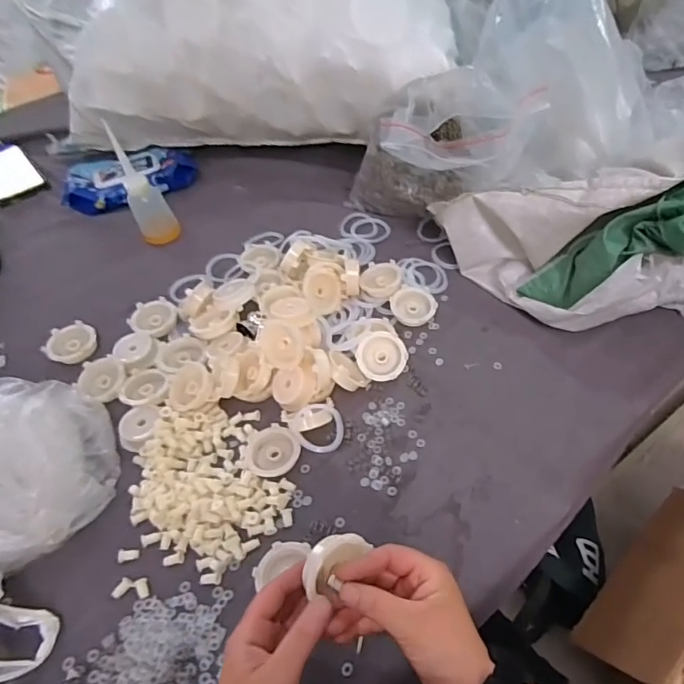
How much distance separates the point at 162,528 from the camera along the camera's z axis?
19.88 inches

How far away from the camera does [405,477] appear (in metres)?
0.50

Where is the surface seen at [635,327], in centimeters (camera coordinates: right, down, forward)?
(34.9, -1.7, 54.8)

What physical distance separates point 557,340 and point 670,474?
829mm

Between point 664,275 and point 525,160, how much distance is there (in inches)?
10.43

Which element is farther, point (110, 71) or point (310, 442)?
point (110, 71)

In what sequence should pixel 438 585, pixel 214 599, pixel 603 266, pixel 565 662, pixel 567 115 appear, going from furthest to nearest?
pixel 565 662
pixel 567 115
pixel 603 266
pixel 214 599
pixel 438 585

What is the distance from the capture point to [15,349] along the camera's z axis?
69.4 cm

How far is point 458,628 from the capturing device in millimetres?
318

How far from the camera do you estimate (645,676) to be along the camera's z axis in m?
0.61

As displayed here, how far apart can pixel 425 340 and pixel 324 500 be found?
21.5 cm

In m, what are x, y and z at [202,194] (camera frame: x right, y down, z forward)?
(-0.202, -0.224, 0.854)

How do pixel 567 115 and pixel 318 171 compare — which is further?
pixel 318 171

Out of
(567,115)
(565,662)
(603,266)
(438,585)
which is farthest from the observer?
(565,662)

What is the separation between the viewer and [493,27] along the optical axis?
0.67 metres

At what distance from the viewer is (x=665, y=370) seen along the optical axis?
51.7 cm

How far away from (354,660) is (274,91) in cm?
69.1

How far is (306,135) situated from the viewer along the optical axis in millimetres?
792

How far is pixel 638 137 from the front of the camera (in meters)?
0.62

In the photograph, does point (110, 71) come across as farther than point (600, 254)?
Yes

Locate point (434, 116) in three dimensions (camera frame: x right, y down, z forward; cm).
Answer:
(11.1, -25.3, 57.7)

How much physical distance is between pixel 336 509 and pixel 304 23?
0.60 meters

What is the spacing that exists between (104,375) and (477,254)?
456 millimetres
